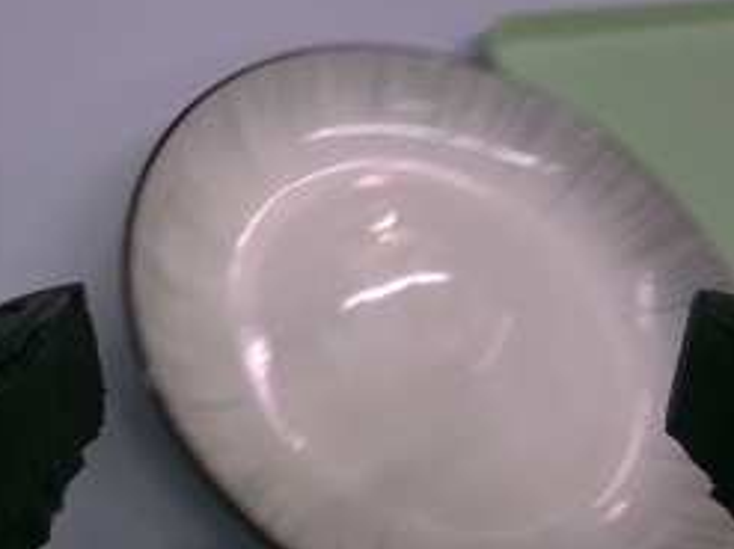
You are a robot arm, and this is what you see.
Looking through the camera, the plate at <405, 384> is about 18.6 cm away.
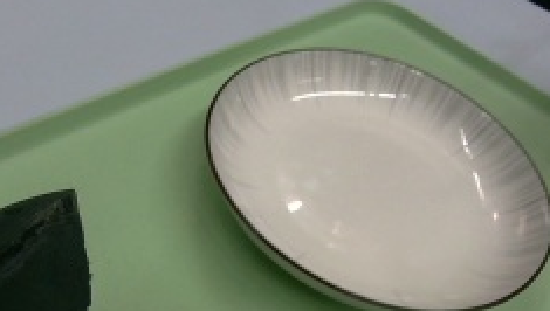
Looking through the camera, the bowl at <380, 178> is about 28.6 cm away.
